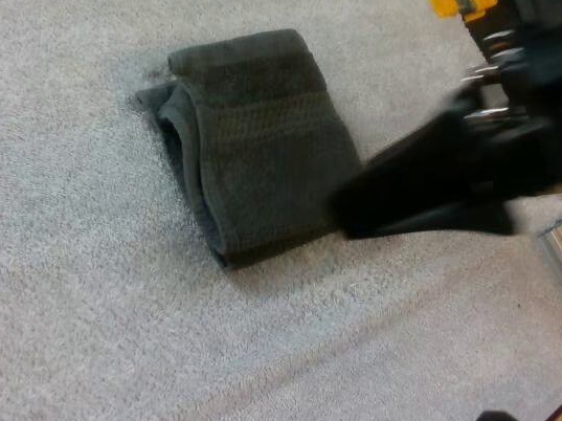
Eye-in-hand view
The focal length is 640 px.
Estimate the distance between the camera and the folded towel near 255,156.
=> Around 14.8 in.
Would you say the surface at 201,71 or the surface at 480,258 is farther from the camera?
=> Farther: the surface at 480,258
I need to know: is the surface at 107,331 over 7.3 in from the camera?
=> Yes
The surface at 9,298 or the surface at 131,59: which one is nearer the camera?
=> Pretty sure it's the surface at 9,298.
